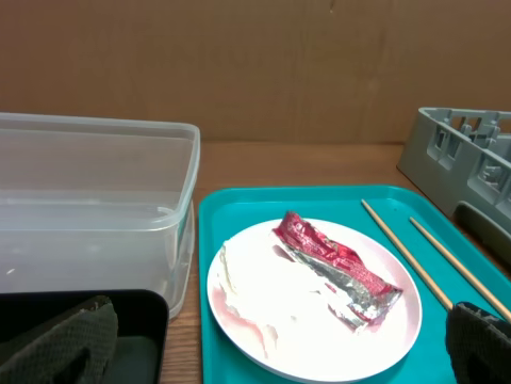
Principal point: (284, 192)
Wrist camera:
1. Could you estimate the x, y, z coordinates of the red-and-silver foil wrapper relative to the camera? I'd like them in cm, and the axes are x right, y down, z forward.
(6.9, 8.6, 28.7)
